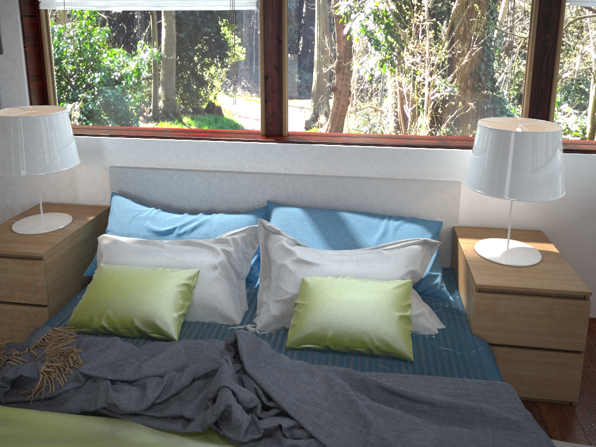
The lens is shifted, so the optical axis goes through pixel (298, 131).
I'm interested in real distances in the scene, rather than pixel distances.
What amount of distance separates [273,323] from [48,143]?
1.34 meters

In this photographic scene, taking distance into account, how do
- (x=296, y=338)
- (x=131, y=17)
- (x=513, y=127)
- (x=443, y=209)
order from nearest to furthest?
(x=296, y=338)
(x=513, y=127)
(x=443, y=209)
(x=131, y=17)

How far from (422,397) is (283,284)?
76cm

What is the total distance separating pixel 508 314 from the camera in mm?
2002

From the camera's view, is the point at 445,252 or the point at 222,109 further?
the point at 222,109

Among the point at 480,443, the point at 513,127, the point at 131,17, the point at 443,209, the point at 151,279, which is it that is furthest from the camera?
the point at 131,17

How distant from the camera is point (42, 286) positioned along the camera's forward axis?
2.29 meters

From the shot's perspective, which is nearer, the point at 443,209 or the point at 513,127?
the point at 513,127

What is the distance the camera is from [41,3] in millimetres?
2807

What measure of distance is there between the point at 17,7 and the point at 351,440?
261 centimetres

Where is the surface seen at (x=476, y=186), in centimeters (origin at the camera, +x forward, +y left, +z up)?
(215, -76, -23)

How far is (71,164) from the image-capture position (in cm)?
249

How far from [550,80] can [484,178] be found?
78cm

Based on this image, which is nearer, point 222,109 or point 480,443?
point 480,443

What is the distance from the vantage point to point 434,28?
2.56 metres

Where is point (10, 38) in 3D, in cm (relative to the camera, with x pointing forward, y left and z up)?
(276, 156, 51)

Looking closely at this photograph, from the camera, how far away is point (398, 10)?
257 cm

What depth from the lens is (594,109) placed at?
8.31 feet

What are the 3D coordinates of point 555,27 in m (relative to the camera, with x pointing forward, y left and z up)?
(2.47, -1.25, 0.51)

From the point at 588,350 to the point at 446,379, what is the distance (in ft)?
4.03

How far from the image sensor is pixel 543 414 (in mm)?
2016

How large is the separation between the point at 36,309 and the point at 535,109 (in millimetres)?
2577

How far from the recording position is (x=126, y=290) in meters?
2.04
